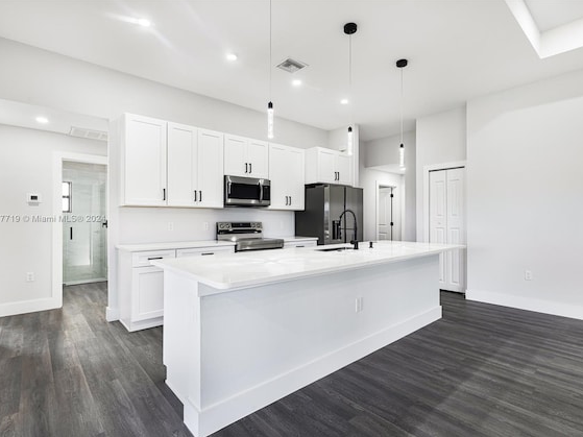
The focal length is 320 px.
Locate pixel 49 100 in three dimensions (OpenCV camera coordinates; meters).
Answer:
(-2.57, -1.26, 3.53)

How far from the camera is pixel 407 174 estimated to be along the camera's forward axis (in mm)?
6413

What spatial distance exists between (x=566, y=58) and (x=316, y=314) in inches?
156

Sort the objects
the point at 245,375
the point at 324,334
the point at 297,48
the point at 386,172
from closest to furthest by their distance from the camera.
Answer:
the point at 245,375
the point at 324,334
the point at 297,48
the point at 386,172

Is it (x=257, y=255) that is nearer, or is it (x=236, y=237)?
(x=257, y=255)

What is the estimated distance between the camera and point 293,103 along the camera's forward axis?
4924mm

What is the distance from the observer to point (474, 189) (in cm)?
462

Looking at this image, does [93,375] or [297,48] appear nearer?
[93,375]

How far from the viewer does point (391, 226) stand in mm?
7555

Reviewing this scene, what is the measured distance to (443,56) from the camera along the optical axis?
345 centimetres

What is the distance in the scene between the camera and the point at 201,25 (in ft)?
9.82

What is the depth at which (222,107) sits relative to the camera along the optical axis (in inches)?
190

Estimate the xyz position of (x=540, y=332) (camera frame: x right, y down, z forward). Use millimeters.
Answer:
(2682, 1222, 3318)

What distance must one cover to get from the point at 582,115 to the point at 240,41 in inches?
160

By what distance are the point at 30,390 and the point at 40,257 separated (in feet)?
8.74

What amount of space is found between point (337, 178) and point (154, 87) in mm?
3155

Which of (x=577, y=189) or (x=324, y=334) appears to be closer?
(x=324, y=334)

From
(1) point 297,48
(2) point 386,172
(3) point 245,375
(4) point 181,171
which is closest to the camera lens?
(3) point 245,375

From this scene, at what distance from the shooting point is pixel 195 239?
453 centimetres

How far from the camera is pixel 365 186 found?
23.3 feet

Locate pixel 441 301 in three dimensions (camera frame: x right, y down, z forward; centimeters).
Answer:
(221, 122, 459)

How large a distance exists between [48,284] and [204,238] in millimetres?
2123

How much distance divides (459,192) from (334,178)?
81.0 inches
